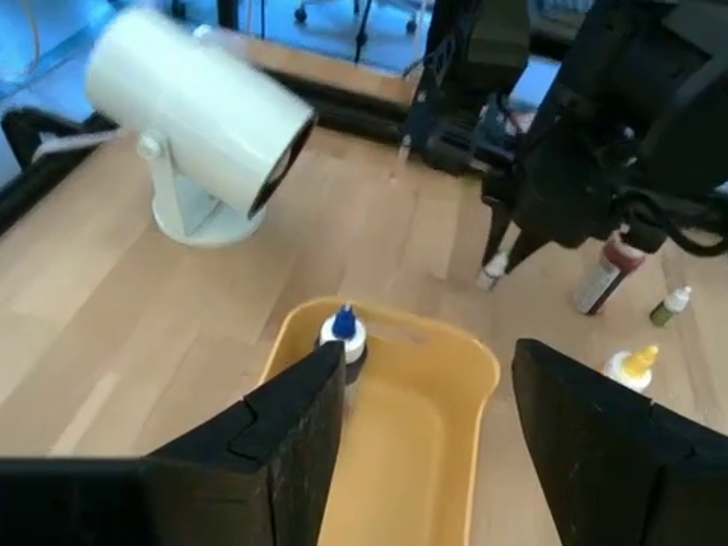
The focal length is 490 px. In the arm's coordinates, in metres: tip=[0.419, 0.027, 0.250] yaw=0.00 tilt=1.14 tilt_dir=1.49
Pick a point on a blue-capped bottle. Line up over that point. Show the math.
Blue-capped bottle: at (343, 328)
Where the gripper would land: below the picture
Offset right in the picture ~ -0.014 m
Offset up in the picture ~ 0.120 m
Picture right, in the arm's axes = (cos(yaw), sin(yaw)) = (cos(0.00), sin(0.00)) = (1.000, 0.000)
Picture up, in the arm's axes = (-sin(yaw), cos(yaw)) = (0.000, 1.000)
Move = offset right * picture right + offset up * picture up = -0.014 * (1.000, 0.000) + 0.120 * (0.000, 1.000) = (-0.014, 0.120) m
Goal = tip + move = (0.419, 0.027) + (-0.014, 0.120) = (0.405, 0.147) m
Length of the move = sqrt((-0.014)**2 + 0.120**2) = 0.121 m
Lined up before the move (within 0.02 m)? 0.121 >= 0.02, so no
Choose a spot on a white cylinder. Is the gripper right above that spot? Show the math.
White cylinder: at (170, 85)
Where the gripper would land: below the picture
Offset right in the picture ~ -0.156 m
Offset up in the picture ~ 0.280 m
Picture right, in the arm's axes = (cos(yaw), sin(yaw)) = (cos(0.00), sin(0.00)) = (1.000, 0.000)
Picture up, in the arm's axes = (-sin(yaw), cos(yaw)) = (0.000, 1.000)
Move = offset right * picture right + offset up * picture up = -0.156 * (1.000, 0.000) + 0.280 * (0.000, 1.000) = (-0.156, 0.280) m
Goal = tip + move = (0.419, 0.027) + (-0.156, 0.280) = (0.263, 0.307) m
Length of the move = sqrt((-0.156)**2 + 0.280**2) = 0.321 m
Lined up (within 0.02 m)? 0.321 >= 0.02, so no
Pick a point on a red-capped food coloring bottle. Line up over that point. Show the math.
Red-capped food coloring bottle: at (622, 258)
Where the gripper would land: below the picture
Offset right in the picture ~ 0.215 m
Offset up in the picture ~ 0.239 m
Picture right, in the arm's axes = (cos(yaw), sin(yaw)) = (cos(0.00), sin(0.00)) = (1.000, 0.000)
Picture up, in the arm's axes = (-sin(yaw), cos(yaw)) = (0.000, 1.000)
Move = offset right * picture right + offset up * picture up = 0.215 * (1.000, 0.000) + 0.239 * (0.000, 1.000) = (0.215, 0.239) m
Goal = tip + move = (0.419, 0.027) + (0.215, 0.239) = (0.634, 0.266) m
Length of the move = sqrt(0.215**2 + 0.239**2) = 0.321 m
Lined up before the move (within 0.02 m)? 0.321 >= 0.02, so no
